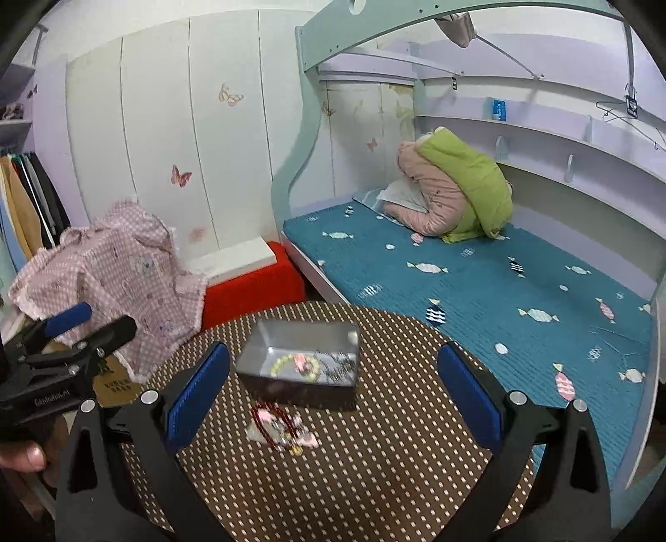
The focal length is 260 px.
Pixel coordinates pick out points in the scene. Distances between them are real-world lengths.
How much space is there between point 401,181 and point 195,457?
1.455 m

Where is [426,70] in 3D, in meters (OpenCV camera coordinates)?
(0.673, -1.429, 1.321)

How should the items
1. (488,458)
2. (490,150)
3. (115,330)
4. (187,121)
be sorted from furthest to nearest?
(490,150), (187,121), (488,458), (115,330)

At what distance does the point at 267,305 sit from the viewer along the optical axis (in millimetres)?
1345

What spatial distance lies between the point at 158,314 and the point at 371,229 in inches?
44.70

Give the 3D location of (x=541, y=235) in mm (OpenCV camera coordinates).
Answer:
(1213, -209, 1113)

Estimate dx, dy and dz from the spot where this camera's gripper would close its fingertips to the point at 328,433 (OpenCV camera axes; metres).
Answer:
(-0.005, 0.154, 0.131)

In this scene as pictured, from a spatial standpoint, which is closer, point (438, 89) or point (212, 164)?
point (212, 164)

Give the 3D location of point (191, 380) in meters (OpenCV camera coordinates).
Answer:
(-0.051, 0.040, 0.078)

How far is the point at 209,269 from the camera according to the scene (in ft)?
4.048

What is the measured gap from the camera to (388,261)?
108.2 cm

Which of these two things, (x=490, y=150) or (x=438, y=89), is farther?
(x=438, y=89)

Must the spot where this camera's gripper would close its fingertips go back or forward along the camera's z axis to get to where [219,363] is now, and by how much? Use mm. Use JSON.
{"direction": "back", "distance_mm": 30}

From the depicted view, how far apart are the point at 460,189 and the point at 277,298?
42.54 inches

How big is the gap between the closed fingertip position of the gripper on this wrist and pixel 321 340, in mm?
226

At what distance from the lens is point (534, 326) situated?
65.5cm

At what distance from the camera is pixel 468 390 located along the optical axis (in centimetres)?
7.8

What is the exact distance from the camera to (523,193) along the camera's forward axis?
3.749 ft

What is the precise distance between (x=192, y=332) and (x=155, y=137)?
40.28 inches

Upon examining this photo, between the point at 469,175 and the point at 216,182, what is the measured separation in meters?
1.311

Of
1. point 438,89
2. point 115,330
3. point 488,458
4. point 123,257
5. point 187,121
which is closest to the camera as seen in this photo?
point 115,330

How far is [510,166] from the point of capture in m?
1.147

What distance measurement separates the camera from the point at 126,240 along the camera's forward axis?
0.778 m

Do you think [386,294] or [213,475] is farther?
[386,294]

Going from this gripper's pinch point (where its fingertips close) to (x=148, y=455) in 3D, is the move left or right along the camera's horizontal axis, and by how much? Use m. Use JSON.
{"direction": "left", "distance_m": 0.048}

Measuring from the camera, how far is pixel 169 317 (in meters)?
0.976

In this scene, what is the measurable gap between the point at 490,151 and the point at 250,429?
66.35 inches
